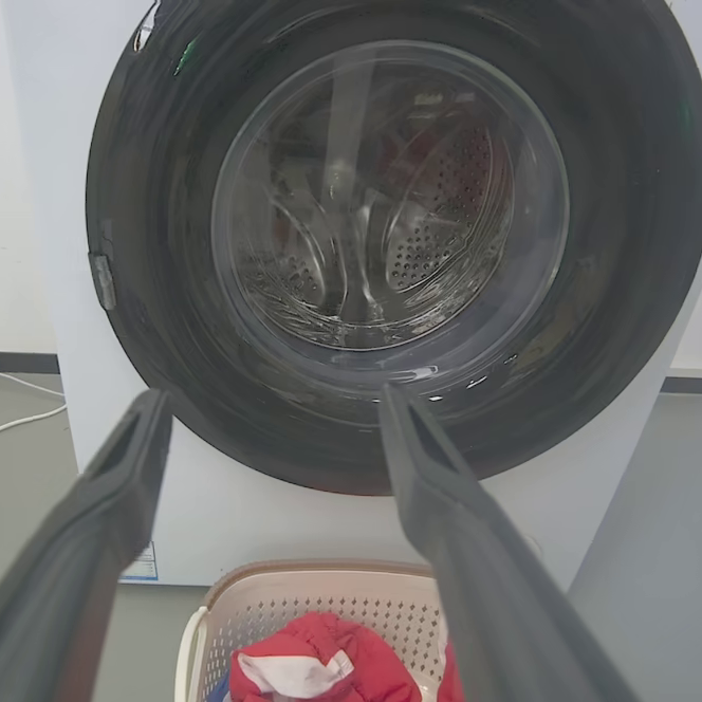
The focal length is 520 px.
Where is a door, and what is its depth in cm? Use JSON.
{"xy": [135, 211], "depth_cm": 41.2}
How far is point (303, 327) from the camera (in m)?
0.537
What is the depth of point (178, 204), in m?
0.425
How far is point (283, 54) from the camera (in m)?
0.378
